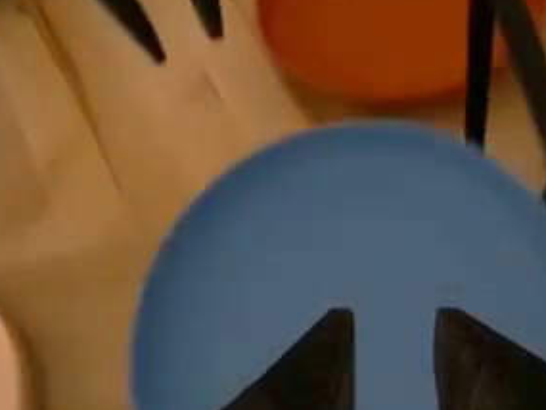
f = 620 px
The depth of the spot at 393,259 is 0.283 m.
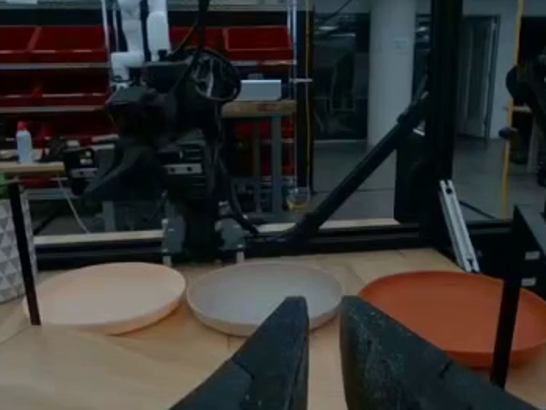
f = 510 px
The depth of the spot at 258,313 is 0.580 m.
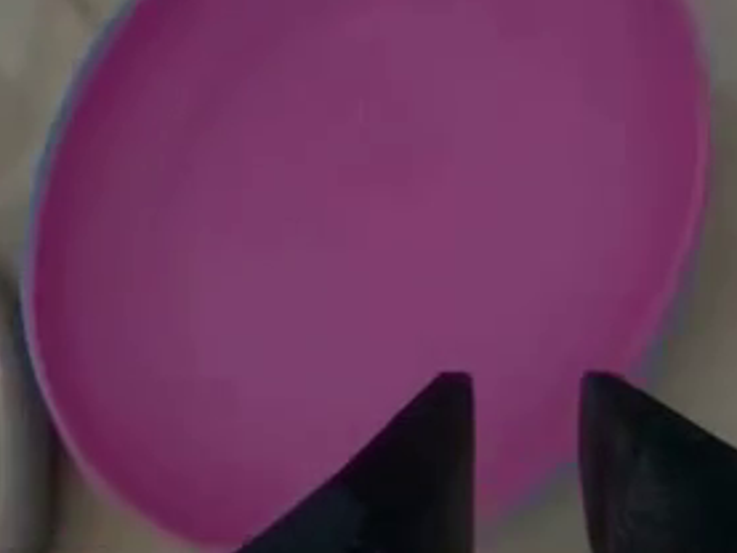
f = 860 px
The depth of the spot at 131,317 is 0.254 m.
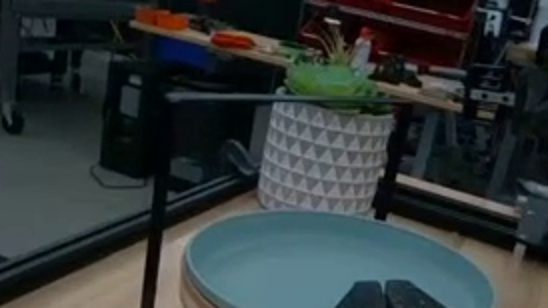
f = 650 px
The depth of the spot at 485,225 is 0.740 m.
